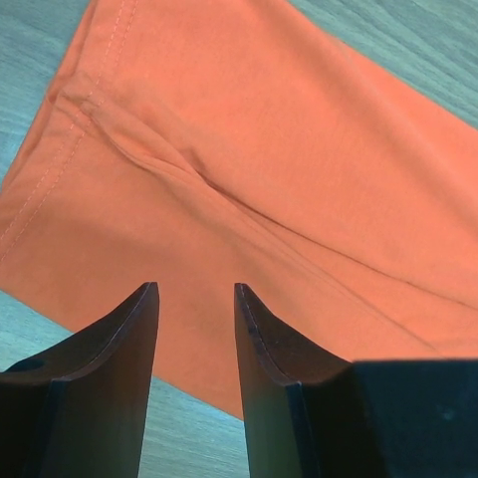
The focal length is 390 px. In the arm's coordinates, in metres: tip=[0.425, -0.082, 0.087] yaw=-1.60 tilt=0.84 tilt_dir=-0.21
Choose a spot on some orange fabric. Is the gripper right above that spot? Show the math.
Orange fabric: at (212, 146)
Going straight down, the gripper lands at: (175, 271)
Offset right in the image ≈ 0.021 m
Offset up in the image ≈ 0.069 m
Image right, in the arm's axes = (cos(yaw), sin(yaw)) = (cos(-1.60), sin(-1.60)) = (-0.029, -1.000)
Image up, in the arm's axes = (-sin(yaw), cos(yaw)) = (1.000, -0.029)
Move = offset right * image right + offset up * image up = 0.021 * (-0.029, -1.000) + 0.069 * (1.000, -0.029) = (0.068, -0.023) m
New position = tip + move = (0.425, -0.082) + (0.068, -0.023) = (0.493, -0.105) m
Distance to move = sqrt(0.068^2 + (-0.023)^2) = 0.072 m
Lined up (within 0.02 m)? 0.072 >= 0.02, so no
